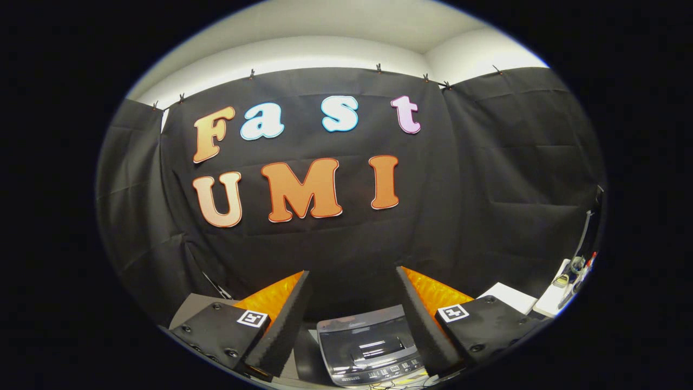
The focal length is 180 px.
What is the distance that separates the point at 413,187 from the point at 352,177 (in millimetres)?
360

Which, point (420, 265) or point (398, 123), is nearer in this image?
point (398, 123)

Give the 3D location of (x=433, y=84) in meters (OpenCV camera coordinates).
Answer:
(0.636, -1.027, 0.941)

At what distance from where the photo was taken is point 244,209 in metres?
0.811

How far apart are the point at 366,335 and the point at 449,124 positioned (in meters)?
1.419

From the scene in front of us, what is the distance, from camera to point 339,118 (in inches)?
33.42

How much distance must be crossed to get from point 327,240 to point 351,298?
491 mm

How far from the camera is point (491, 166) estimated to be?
2.610 feet

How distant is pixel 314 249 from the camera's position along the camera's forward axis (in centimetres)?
90.3

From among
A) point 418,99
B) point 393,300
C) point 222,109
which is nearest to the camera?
point 222,109

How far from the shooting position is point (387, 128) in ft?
2.958

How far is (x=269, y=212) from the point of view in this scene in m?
0.839

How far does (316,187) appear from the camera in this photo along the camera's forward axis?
86.7cm

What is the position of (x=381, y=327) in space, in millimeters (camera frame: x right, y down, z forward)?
(113, 513, 474)

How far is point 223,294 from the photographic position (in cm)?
84.9

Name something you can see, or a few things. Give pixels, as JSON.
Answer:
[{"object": "washing machine", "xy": [368, 347]}]

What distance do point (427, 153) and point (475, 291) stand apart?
1.129 meters

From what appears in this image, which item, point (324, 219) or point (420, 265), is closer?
point (324, 219)
